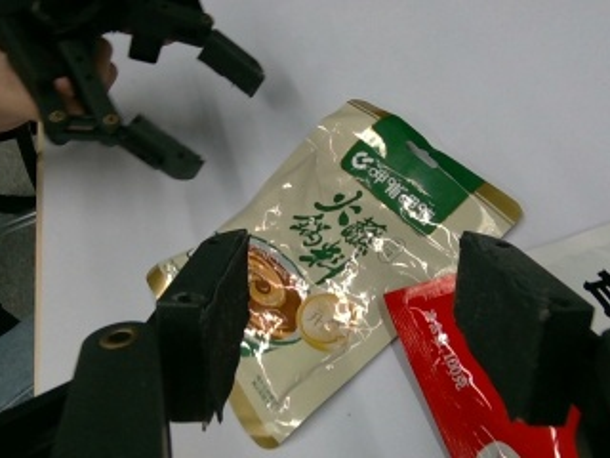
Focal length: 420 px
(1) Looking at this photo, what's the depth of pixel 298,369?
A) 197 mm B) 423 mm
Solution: A)
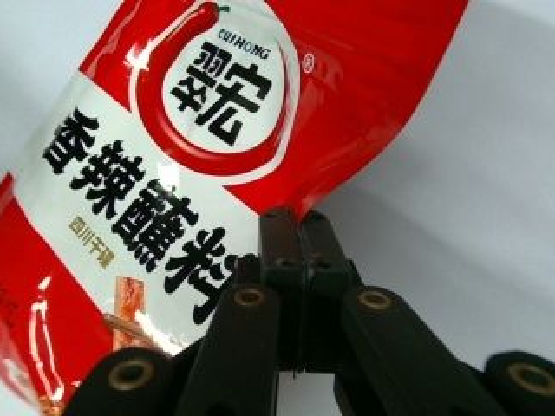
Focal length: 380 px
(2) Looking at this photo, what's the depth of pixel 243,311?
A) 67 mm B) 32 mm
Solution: A)
